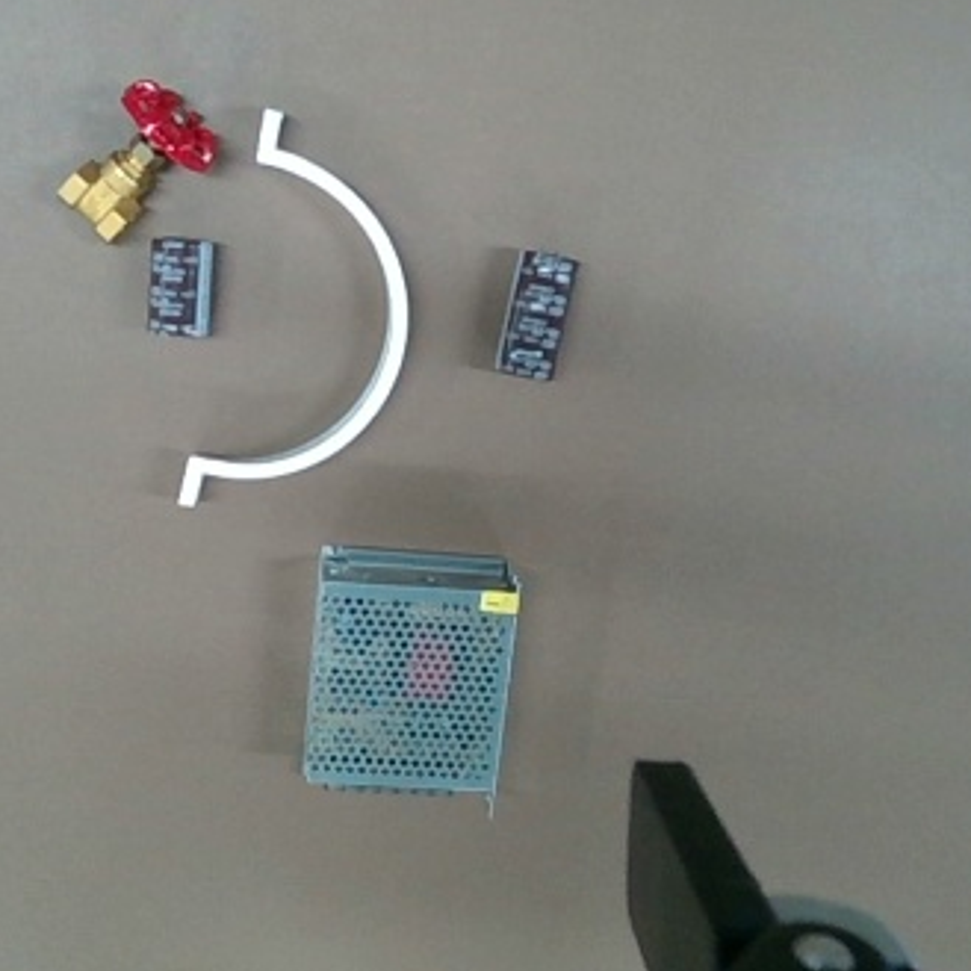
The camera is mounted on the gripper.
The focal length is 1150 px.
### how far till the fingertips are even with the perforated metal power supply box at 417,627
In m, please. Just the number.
0.402

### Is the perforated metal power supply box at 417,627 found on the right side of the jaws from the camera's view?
yes

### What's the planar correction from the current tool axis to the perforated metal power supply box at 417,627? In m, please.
0.037 right; 0.092 down

